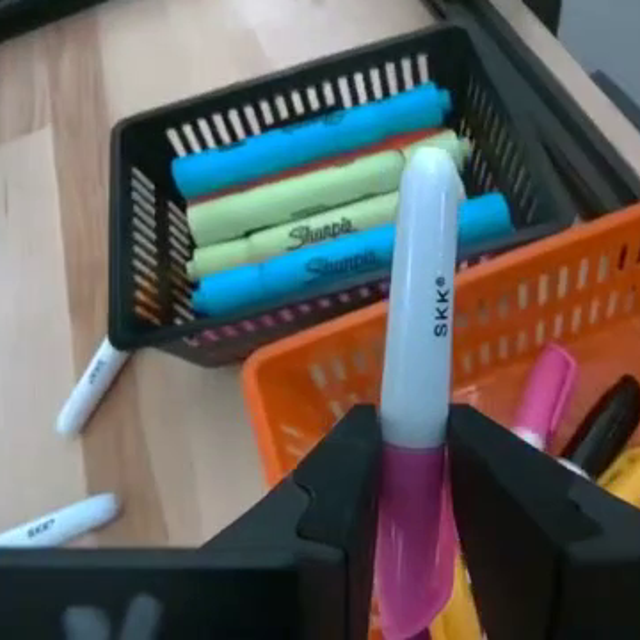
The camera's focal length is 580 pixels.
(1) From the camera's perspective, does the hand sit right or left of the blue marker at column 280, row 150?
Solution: right
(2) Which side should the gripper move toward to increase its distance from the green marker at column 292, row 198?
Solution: right
